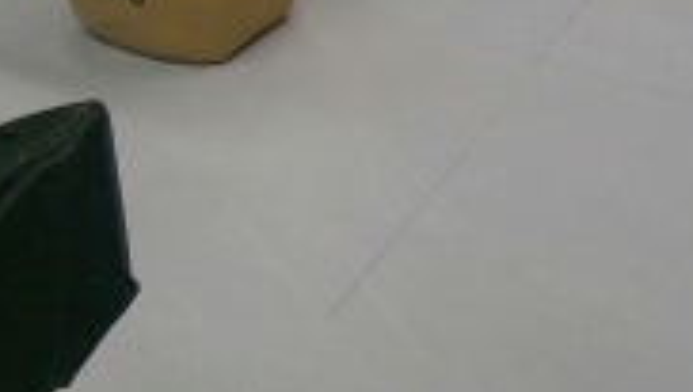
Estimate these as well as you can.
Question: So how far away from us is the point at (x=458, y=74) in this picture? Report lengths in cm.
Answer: 28.7 centimeters

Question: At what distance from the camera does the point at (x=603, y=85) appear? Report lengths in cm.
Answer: 27.6 centimeters

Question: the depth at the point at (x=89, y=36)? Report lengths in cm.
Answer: 32.9 centimeters

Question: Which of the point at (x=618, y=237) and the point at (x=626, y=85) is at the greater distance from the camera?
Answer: the point at (x=626, y=85)

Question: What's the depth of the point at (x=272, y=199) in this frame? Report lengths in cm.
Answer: 24.4 centimeters

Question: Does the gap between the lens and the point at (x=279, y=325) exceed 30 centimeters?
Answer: no

